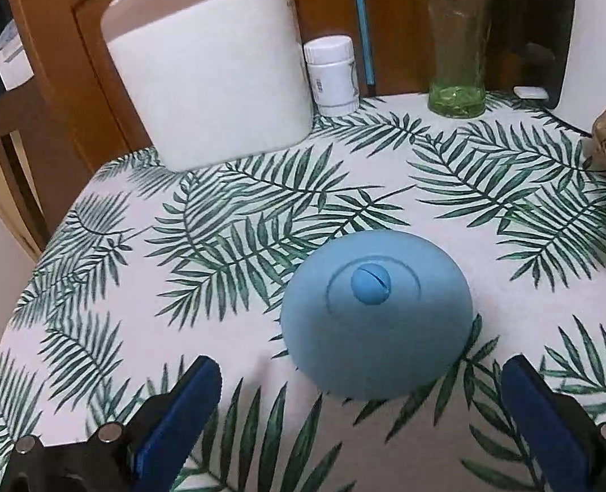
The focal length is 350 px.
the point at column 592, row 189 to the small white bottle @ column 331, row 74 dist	23.3 cm
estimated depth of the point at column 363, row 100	33.1 cm
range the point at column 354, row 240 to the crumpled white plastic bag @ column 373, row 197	Not in view
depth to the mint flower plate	Mint flower plate not found
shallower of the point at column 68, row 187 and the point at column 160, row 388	The point at column 160, row 388
